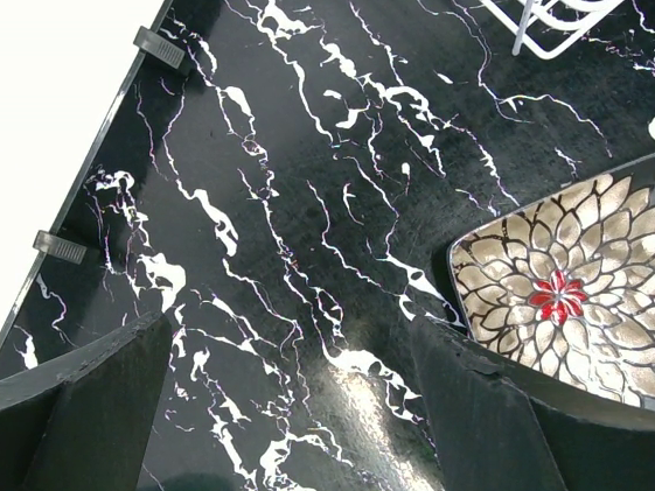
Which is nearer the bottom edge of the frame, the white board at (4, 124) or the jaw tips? the jaw tips
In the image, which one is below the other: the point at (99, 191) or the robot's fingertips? the robot's fingertips
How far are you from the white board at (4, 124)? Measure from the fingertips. 24.6 cm
